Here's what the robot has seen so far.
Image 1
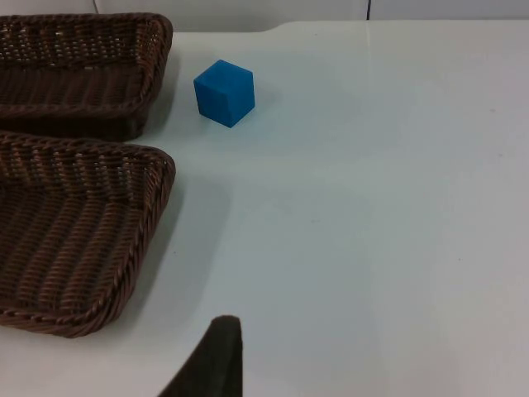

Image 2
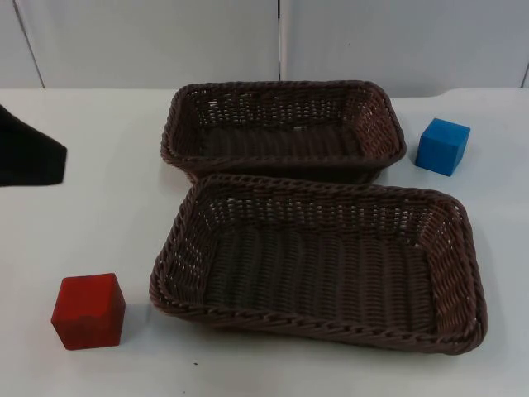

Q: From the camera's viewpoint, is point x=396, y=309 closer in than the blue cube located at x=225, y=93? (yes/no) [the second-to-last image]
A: yes
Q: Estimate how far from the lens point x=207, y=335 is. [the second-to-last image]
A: roughly 0.103m
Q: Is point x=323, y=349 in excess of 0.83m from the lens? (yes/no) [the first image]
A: no
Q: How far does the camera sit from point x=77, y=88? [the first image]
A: roughly 0.625m
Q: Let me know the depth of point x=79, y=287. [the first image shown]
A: roughly 0.440m
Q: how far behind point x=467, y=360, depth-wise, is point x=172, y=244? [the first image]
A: roughly 0.089m
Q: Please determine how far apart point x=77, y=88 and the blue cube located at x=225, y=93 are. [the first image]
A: roughly 0.201m
